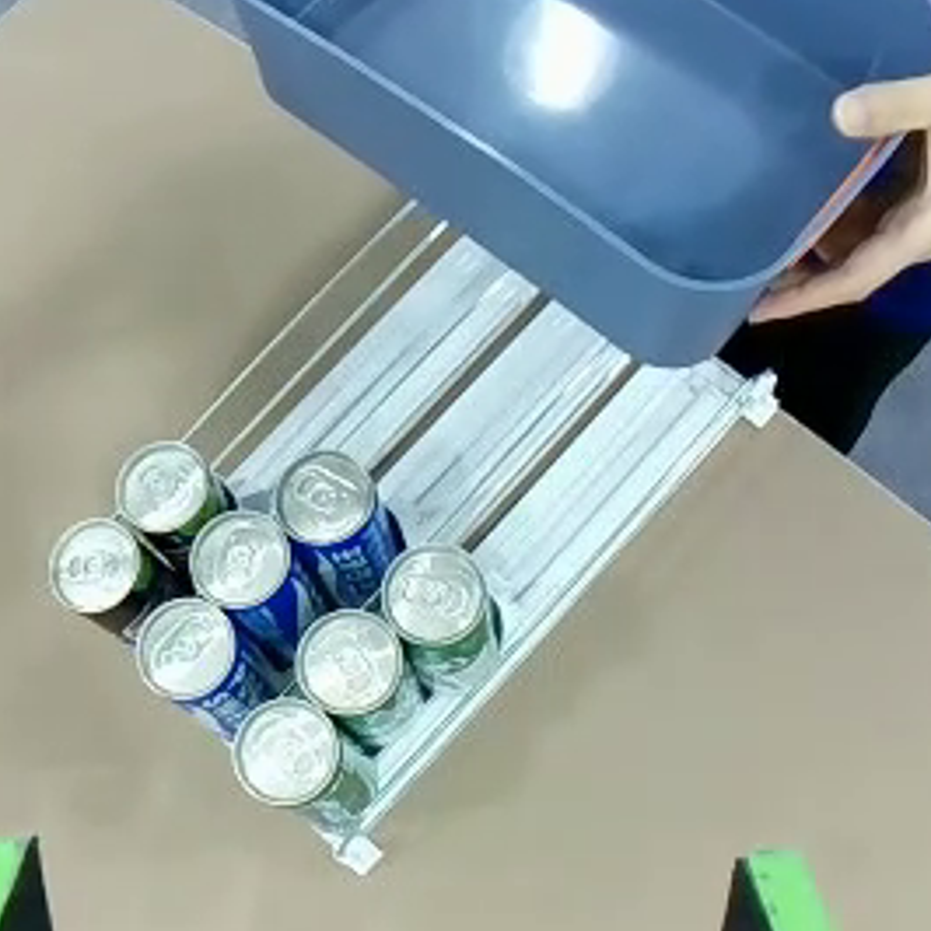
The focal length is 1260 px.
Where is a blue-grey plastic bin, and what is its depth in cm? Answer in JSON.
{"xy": [572, 29], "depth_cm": 59.2}
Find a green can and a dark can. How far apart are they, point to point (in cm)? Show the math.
Green can: at (442, 607), depth: about 60.5 cm
Dark can: at (334, 509), depth: about 62.8 cm
Gap in the image plane: about 7.1 cm
Depth gap = 62.8 - 60.5 = 2.3 cm
Straight-line distance = sqrt(gap in the image plane^2 + depth gap^2) = sqrt(7.1^2 + 2.3^2) = 7.5 cm
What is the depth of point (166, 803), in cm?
73.9
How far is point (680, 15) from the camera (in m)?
0.578
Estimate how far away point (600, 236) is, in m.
0.467
